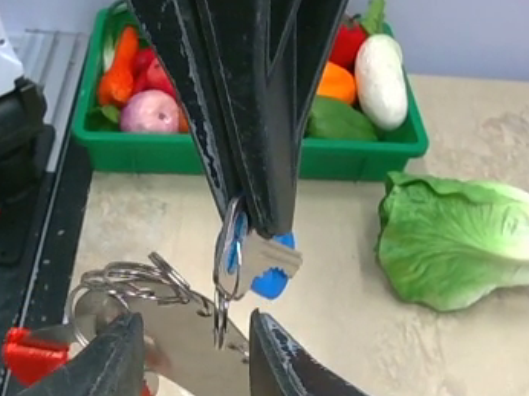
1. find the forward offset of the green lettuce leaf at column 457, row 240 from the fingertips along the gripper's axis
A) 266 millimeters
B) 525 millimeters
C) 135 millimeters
A) 266 millimeters
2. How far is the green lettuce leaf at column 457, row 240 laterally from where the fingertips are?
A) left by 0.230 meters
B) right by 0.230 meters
B) right by 0.230 meters
